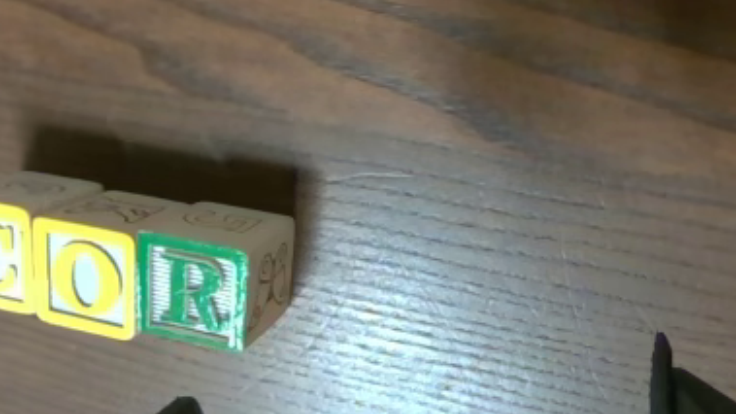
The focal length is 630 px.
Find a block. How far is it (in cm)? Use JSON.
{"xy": [216, 247], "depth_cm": 15.1}
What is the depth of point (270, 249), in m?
0.16
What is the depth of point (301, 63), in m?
0.17
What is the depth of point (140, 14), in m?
0.17
